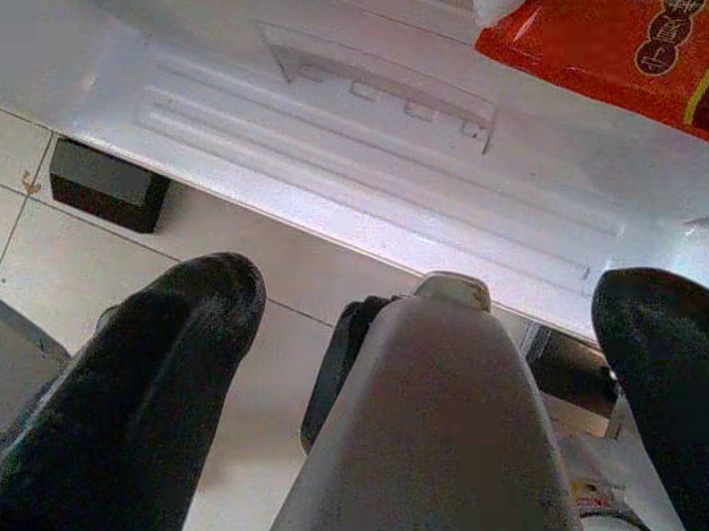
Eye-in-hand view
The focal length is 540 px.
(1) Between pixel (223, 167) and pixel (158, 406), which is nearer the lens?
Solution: pixel (158, 406)
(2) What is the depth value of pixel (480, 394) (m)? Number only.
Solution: 0.111
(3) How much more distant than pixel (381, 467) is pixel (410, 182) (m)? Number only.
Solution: 0.308
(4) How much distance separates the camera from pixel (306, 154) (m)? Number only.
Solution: 0.409
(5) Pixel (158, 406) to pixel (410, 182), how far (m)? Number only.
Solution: 0.350
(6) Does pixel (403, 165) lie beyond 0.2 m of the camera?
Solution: Yes.
